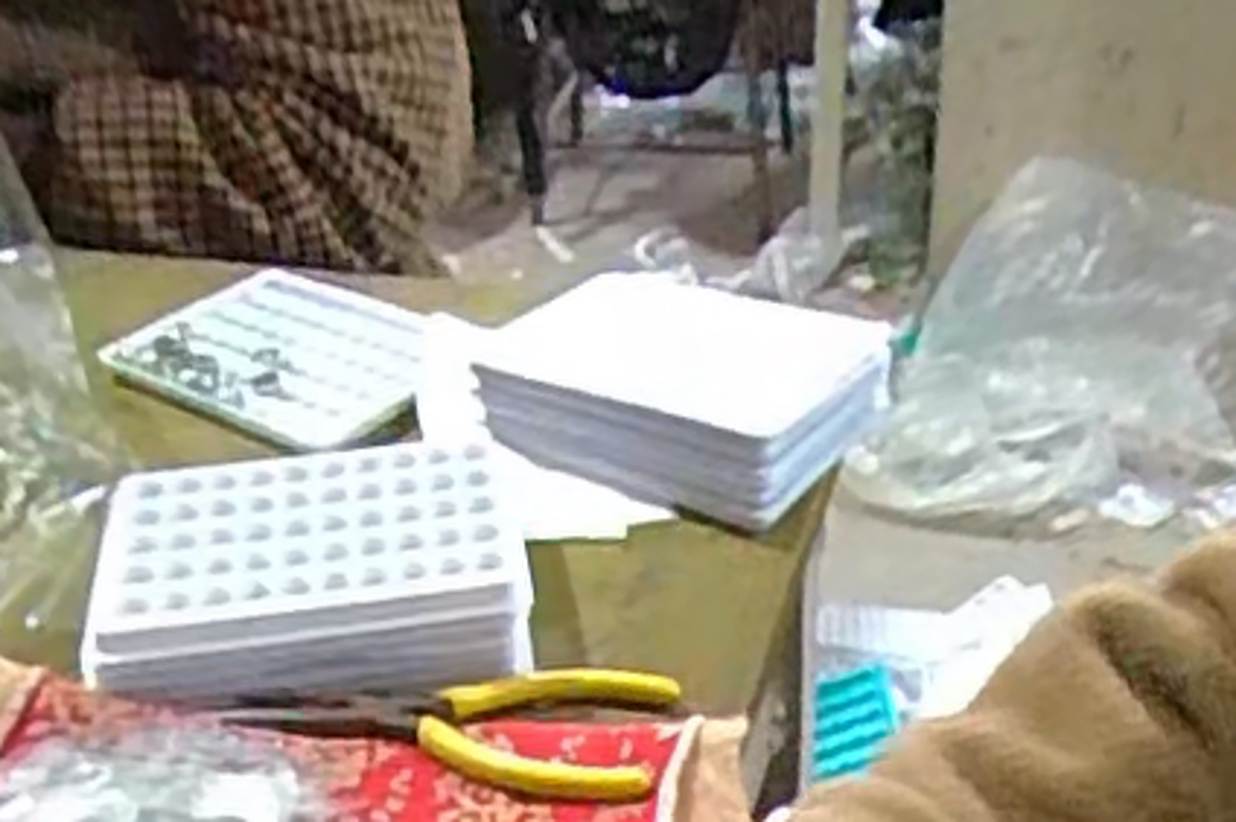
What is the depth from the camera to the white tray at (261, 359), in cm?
67.7
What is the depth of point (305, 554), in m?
0.509
